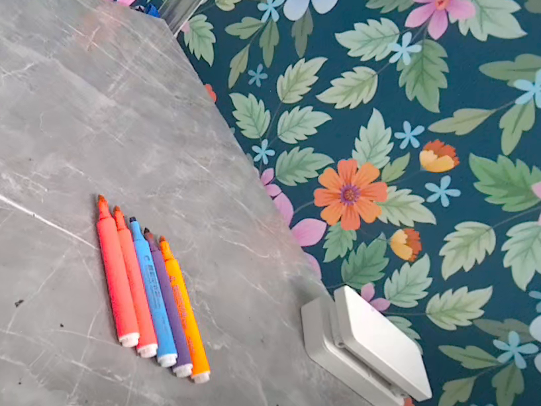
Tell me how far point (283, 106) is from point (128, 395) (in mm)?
500

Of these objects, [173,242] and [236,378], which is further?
[173,242]

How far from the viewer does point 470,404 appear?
64.7 cm

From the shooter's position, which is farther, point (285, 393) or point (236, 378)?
point (285, 393)

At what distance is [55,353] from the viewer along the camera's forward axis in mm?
247

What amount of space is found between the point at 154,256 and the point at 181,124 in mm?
235

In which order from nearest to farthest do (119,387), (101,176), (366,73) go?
(119,387) → (101,176) → (366,73)

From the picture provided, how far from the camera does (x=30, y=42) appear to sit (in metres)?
0.40

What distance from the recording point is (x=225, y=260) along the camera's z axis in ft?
1.53

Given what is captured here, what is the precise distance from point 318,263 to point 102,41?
0.41m

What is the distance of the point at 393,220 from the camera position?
26.10 inches

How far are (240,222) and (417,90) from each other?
0.26 m

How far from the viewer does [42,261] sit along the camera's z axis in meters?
0.28

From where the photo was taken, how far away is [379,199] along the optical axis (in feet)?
2.19

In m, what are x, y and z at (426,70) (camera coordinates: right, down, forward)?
(0.166, -0.140, 0.635)

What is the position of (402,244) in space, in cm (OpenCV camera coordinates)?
(15.7, 5.4, 66.2)

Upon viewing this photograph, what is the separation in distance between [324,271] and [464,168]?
20.0cm

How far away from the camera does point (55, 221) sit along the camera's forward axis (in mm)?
306

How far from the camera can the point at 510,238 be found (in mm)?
621

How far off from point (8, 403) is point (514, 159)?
0.58 meters

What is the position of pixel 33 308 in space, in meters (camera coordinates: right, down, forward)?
(-0.148, 0.062, 0.250)

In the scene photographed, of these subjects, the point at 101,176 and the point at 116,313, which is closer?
the point at 116,313

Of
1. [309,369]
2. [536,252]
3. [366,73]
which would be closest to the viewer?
[309,369]
